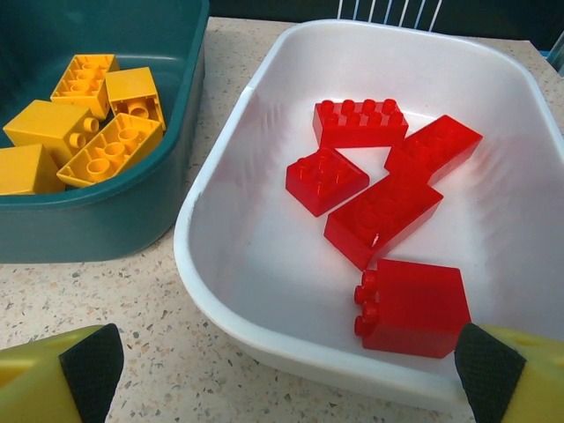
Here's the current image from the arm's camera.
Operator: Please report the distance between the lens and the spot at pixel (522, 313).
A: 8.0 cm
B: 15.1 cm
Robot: B
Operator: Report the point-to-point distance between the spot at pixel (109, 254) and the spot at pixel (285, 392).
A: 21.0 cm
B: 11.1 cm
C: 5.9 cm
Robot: B
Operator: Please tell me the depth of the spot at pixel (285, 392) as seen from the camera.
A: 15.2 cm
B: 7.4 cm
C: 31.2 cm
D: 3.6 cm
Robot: A
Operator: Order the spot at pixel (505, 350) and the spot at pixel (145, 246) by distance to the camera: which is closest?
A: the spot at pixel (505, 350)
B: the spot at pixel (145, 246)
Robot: A
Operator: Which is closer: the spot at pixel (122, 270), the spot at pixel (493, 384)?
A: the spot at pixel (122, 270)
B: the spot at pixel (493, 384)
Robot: B
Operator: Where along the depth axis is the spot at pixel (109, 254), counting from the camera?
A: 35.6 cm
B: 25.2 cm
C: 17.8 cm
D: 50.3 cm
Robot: C
